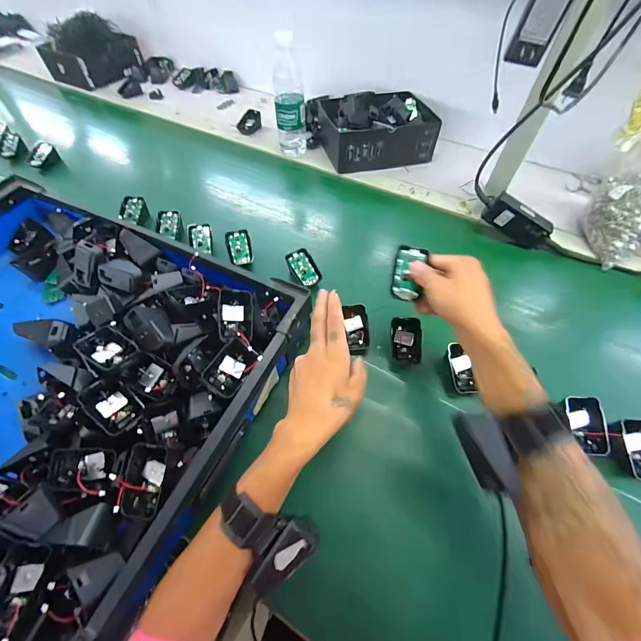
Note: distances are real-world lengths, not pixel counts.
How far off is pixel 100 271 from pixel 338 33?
937mm

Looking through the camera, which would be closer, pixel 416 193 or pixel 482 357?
pixel 482 357

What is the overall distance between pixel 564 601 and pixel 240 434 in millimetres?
319

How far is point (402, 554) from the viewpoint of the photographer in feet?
1.446

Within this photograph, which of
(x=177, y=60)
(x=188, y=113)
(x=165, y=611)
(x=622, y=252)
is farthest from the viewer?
(x=177, y=60)

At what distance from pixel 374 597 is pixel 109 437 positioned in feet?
1.337

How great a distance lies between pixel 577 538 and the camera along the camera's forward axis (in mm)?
226

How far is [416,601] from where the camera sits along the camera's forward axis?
1.344 feet

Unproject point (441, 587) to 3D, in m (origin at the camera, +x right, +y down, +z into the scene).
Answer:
(0.159, 0.352, 0.405)

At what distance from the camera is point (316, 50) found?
916 mm

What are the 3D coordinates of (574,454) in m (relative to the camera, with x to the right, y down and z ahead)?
(0.204, 0.107, 0.248)

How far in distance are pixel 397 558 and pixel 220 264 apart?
501mm

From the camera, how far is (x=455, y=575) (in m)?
0.403

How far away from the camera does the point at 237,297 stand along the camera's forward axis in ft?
1.328

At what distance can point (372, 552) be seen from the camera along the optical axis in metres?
0.454

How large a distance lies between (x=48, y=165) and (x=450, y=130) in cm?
103.2

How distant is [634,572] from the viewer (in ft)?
0.681

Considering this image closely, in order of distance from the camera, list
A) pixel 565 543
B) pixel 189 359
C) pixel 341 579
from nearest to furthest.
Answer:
pixel 565 543 → pixel 189 359 → pixel 341 579

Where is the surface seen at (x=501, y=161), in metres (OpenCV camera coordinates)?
(0.318, -0.278, 0.540)

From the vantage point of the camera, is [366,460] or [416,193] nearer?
[366,460]

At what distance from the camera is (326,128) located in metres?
0.729

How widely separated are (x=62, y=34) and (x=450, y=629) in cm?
169.0

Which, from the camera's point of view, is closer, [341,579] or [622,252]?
[341,579]
